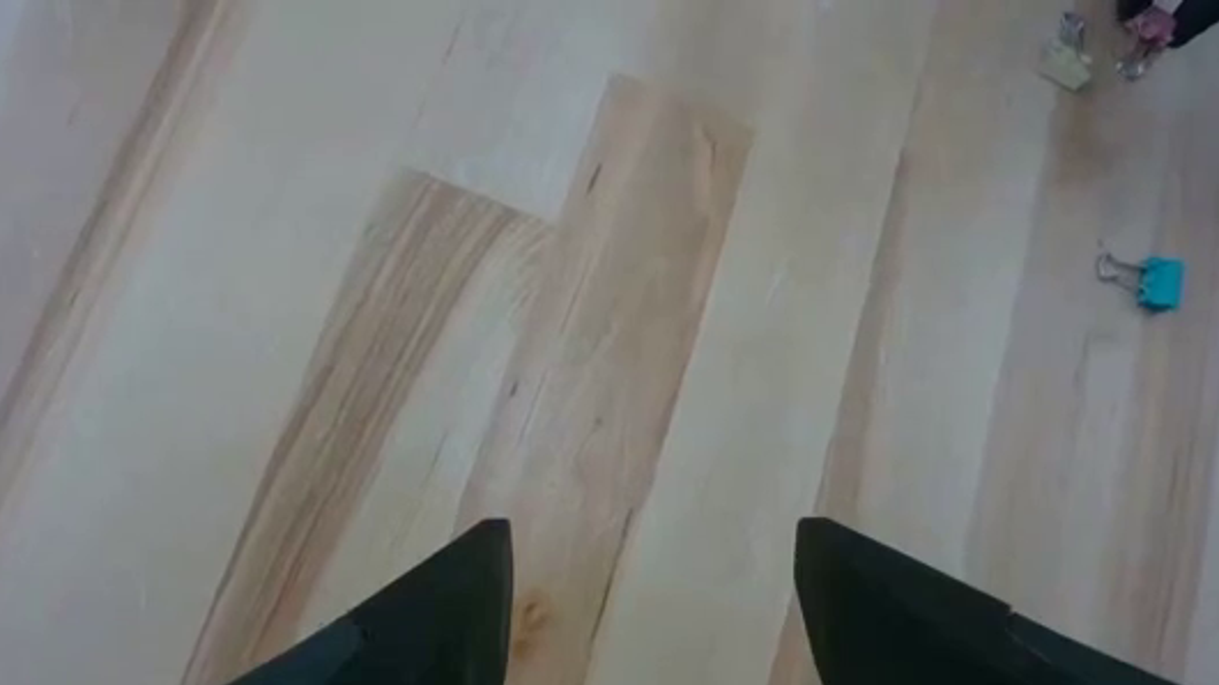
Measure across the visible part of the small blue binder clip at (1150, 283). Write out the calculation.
Physical size ≈ 2.4 cm
Endpoints: (1101, 280), (1181, 286)
Size in the image = √((1181 - 1101)² + (286 - 280)²) = 80 px
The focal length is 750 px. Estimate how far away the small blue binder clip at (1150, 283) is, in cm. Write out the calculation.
Depth = focal length · physical size / size in the image = 750 · 2.4 / 80 = 22.5 cm
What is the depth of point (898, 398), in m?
0.205
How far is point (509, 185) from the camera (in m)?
0.190
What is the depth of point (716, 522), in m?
0.189
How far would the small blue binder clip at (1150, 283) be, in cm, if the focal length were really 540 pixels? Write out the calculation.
Depth = focal length · physical size / size in the image = 540 · 2.4 / 80 = 16.2 cm
